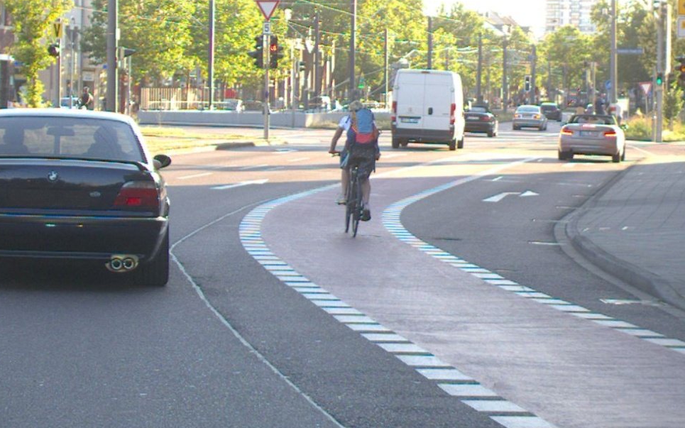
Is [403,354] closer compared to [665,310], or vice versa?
[403,354]

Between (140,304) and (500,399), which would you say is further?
(140,304)

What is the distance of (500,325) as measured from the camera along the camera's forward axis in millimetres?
16362

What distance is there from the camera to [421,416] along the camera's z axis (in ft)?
37.0

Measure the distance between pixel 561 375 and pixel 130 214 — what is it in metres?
5.63

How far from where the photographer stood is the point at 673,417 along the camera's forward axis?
11627 millimetres

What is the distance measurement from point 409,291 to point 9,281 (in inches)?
124

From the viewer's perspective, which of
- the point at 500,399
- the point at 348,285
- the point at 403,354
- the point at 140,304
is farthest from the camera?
the point at 348,285

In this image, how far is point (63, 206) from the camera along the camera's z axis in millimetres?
18057

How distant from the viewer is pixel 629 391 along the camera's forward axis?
12544 mm

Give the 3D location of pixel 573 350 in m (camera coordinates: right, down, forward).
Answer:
(1.40, 0.82, 14.77)

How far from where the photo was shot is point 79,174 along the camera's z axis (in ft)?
59.4

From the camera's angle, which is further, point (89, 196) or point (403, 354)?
point (89, 196)

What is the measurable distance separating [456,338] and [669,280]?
6013 millimetres

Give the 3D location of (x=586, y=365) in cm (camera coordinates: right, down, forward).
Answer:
(138, 85, 1380)

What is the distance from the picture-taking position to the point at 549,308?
1814 centimetres

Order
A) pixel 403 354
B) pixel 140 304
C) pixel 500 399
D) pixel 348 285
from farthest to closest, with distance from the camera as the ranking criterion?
pixel 348 285 → pixel 140 304 → pixel 403 354 → pixel 500 399

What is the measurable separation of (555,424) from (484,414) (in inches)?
15.5

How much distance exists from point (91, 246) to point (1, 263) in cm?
70

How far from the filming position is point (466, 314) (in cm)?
1718

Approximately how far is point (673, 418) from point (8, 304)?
6645mm

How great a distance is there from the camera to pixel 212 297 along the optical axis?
18.2 m

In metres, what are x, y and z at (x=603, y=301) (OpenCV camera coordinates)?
(2.04, 0.68, 19.03)
